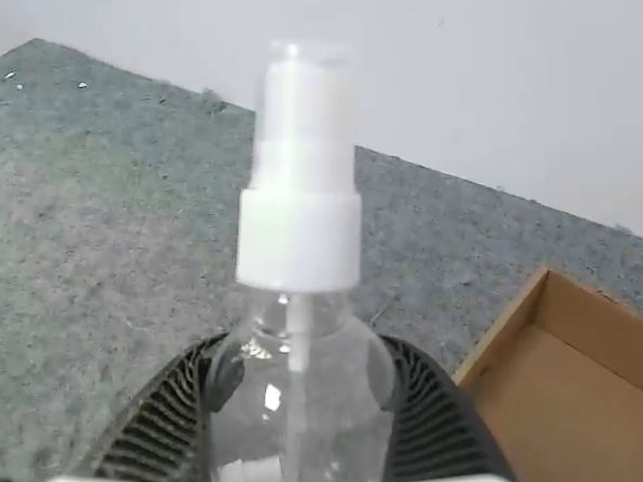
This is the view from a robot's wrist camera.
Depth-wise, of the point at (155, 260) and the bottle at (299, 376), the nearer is the bottle at (299, 376).
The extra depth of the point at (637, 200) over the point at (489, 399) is 8.4 centimeters.
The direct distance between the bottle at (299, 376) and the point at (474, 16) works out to 39.8 centimeters.
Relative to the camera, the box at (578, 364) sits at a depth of 37.0 centimeters.
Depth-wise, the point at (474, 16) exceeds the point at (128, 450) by 32.5 centimeters.
